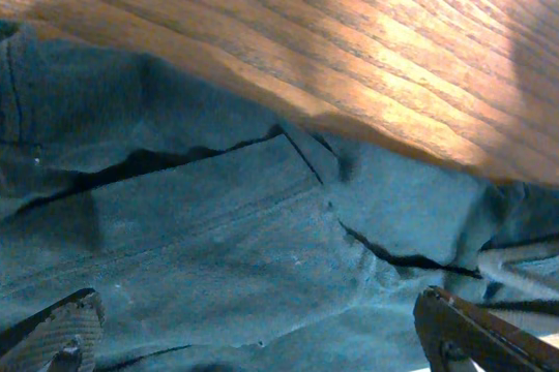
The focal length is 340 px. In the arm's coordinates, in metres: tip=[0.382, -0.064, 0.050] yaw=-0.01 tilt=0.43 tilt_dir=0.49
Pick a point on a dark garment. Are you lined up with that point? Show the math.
Dark garment: pixel (233, 222)
Going straight down, the gripper lands at: (215, 243)
Offset right in the image ~ 0.008 m
Offset up in the image ~ 0.009 m
Image right, in the arm's axes = (cos(yaw), sin(yaw)) = (cos(-0.01), sin(-0.01)) = (1.000, -0.010)
Image up, in the arm's axes = (-sin(yaw), cos(yaw)) = (0.010, 1.000)
Move = offset right * image right + offset up * image up = 0.008 * (1.000, -0.010) + 0.009 * (0.010, 1.000) = (0.008, 0.009) m
New position = tip + move = (0.382, -0.064) + (0.008, 0.009) = (0.390, -0.055) m
Distance to move = sqrt(0.008**2 + 0.009**2) = 0.012 m
Lined up (within 0.02 m)? 0.012 < 0.02, so yes
